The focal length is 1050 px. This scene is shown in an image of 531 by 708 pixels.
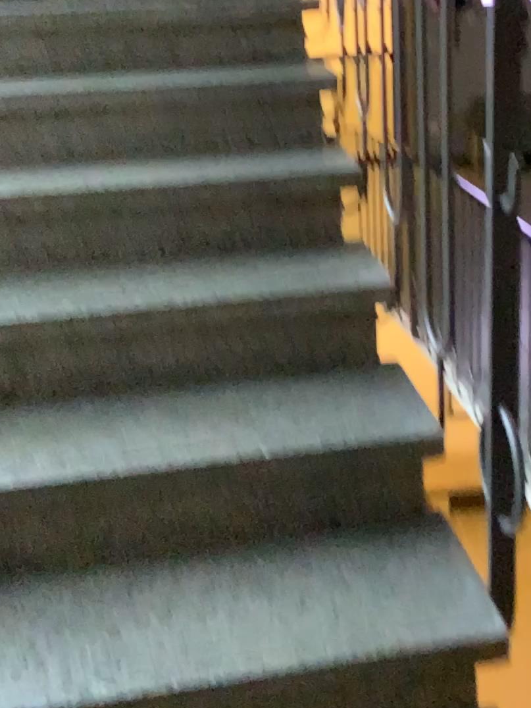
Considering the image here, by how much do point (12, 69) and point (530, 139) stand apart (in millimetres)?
1618

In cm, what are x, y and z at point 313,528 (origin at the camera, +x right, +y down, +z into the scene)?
(8, 28, 167)

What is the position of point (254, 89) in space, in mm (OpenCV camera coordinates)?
(-29, -639, 2506)

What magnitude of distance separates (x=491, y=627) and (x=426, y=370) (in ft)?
1.49

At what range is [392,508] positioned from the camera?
1.68 metres

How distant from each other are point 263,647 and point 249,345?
0.60 m

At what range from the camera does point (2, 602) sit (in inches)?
61.2

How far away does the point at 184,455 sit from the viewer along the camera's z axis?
5.40 feet

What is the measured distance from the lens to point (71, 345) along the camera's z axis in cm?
181

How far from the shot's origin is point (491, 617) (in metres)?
1.45

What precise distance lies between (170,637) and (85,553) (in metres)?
0.24

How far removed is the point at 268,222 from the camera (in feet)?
7.23

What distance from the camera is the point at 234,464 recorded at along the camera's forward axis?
1.63 metres

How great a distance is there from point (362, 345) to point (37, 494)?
63 cm

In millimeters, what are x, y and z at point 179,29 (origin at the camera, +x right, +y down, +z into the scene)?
(-217, -820, 2632)

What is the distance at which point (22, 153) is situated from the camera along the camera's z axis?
7.61 ft

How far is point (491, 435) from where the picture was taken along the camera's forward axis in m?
1.37

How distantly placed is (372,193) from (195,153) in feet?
1.75
